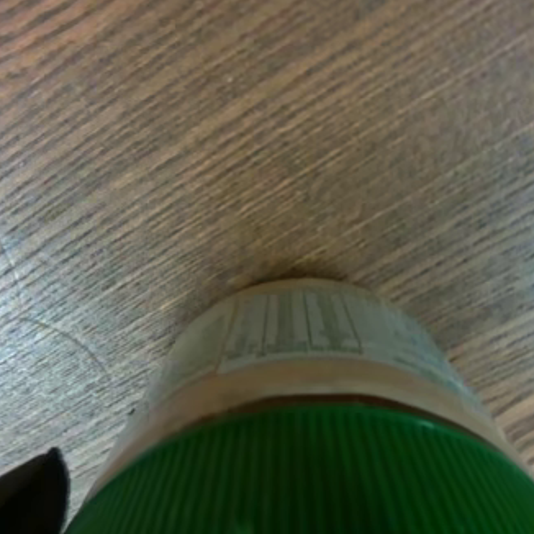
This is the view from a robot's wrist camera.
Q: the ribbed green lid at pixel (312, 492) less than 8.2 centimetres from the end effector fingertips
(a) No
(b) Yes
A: b
